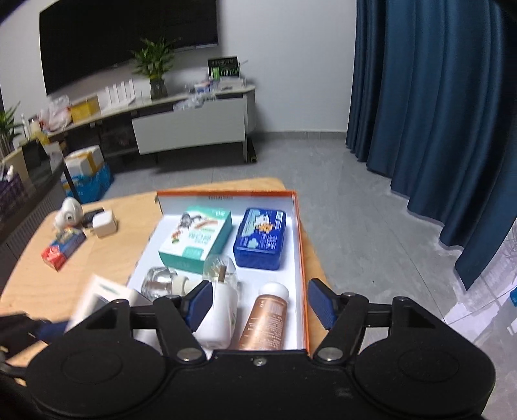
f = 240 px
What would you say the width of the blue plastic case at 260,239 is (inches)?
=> About 2.4 in, judging by the image.
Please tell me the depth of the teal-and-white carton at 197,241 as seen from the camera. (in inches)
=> Depth: 12.1 in.
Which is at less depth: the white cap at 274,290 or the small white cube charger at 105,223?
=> The white cap is closer to the camera.
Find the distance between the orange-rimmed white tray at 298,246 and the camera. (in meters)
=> It's roughly 0.288 m from the lens.
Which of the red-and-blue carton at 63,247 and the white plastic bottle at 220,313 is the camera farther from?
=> The red-and-blue carton is the more distant one.
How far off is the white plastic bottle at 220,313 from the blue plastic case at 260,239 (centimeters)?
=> About 11.9 cm.
